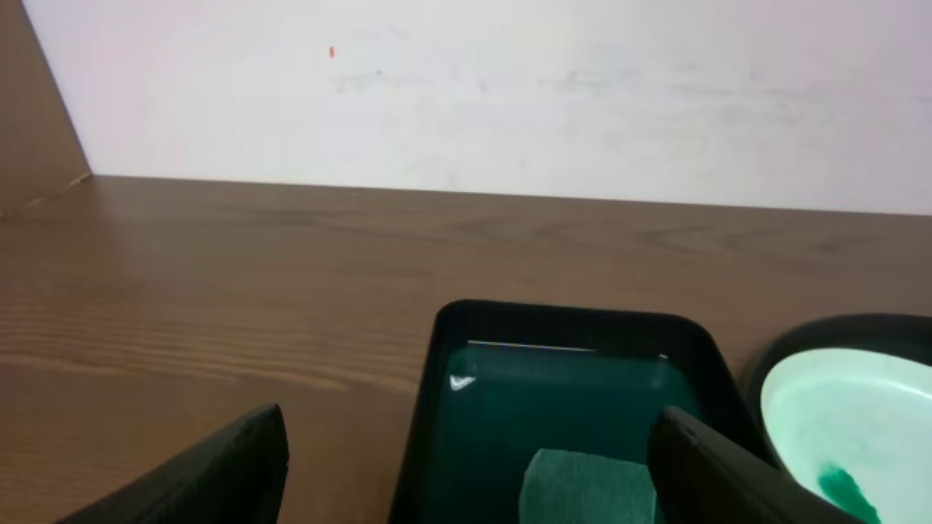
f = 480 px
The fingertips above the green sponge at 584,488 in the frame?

yes

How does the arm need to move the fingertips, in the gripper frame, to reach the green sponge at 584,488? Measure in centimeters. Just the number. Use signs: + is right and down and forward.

5.6, 12.4, 8.4

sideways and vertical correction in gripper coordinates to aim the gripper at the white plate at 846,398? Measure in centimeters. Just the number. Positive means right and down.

25.0, 14.5

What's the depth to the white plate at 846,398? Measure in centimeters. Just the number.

31.0

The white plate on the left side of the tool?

no

